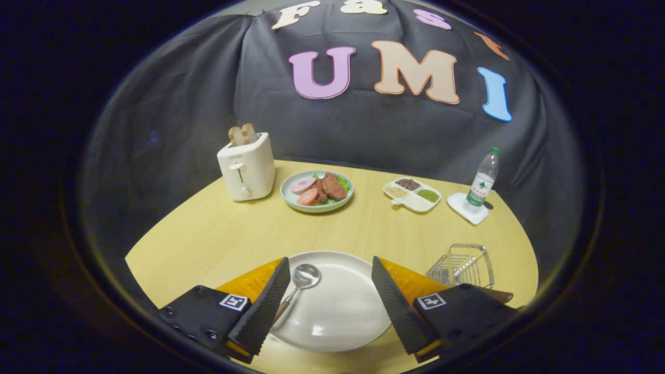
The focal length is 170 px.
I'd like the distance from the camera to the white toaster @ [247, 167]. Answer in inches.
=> 16
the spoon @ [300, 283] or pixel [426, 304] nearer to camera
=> pixel [426, 304]
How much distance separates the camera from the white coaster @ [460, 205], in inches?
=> 18
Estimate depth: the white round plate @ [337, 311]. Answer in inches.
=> 8
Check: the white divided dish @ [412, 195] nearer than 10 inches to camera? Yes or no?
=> no
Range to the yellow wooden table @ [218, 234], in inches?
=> 13
